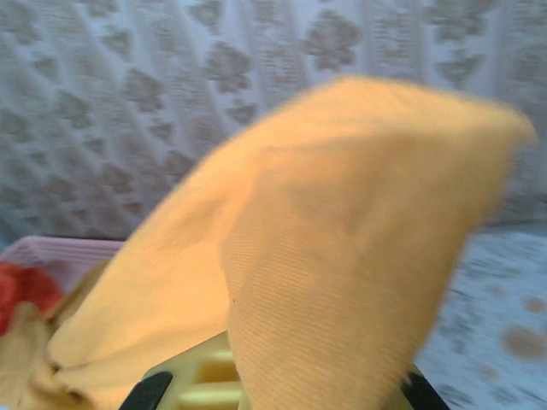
Judging by depth only, is the surface at (x=252, y=29) nearer to the viewer than the surface at (x=249, y=117)? Return a boolean.
true
For this image, determine the depth of the surface at (x=458, y=303). Tell me briefly.
Somewhere near 40.0 cm.
closer one? the surface at (x=457, y=343) / the surface at (x=142, y=41)
Answer in a sentence.
The surface at (x=457, y=343) is closer to the camera.
how far away is the surface at (x=457, y=343) from the surface at (x=217, y=37)
Tell me briefly.
Approximately 46.4 cm.
Give me the range from the camera to the surface at (x=217, y=37). Tell me briefly.
Roughly 42.7 cm from the viewpoint.
The surface at (x=249, y=117) and the surface at (x=142, y=41): distance? Answer in a sentence.
They're about 17.7 cm apart.
Tell me how far into the scene the surface at (x=211, y=27) sits, measured from the camera. Tell me briefly.
Somewhere near 42.2 cm.
